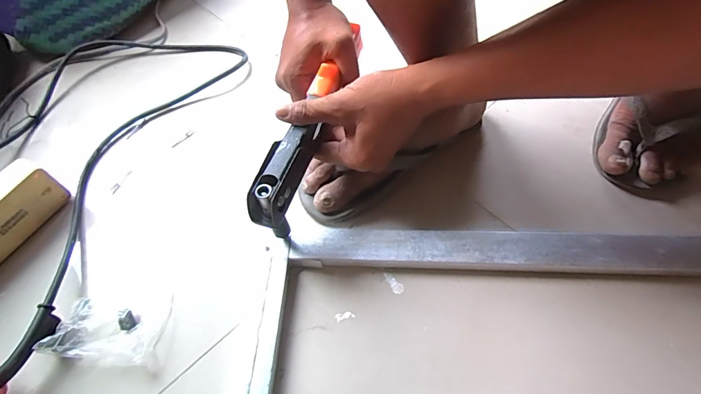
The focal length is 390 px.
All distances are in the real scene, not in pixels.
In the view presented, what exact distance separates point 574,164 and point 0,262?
25.44 inches

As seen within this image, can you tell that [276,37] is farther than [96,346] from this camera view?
Yes

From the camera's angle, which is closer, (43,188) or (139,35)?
(43,188)

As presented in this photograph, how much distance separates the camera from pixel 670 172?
1.393 ft

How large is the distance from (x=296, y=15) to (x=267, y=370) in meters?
0.337

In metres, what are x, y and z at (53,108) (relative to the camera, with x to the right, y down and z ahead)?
(-0.423, -0.126, 0.547)

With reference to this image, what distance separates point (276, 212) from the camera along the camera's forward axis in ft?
1.091

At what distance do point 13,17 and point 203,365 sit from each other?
0.609m

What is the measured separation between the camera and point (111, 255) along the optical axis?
422 mm

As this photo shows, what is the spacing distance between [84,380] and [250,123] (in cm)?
35.3

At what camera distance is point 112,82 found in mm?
572

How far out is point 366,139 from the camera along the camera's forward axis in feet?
1.122

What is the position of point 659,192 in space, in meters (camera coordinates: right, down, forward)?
(0.325, -0.005, 0.423)

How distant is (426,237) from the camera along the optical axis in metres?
0.391

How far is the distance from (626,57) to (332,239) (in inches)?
10.69

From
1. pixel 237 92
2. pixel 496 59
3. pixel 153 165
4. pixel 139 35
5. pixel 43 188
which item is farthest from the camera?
pixel 139 35

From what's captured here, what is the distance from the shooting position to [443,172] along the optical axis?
1.496 feet

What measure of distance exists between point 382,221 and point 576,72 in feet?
0.765

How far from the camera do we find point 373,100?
0.326m

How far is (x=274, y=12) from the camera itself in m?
0.651

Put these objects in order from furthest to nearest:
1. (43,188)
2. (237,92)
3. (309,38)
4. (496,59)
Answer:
(237,92), (43,188), (309,38), (496,59)

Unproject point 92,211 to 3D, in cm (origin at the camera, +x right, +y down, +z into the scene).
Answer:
(-29.6, 1.7, 44.3)

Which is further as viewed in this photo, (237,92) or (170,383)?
(237,92)
